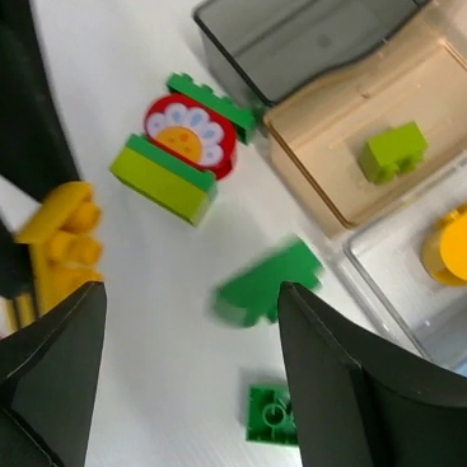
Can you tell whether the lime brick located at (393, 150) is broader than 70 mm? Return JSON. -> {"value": false}
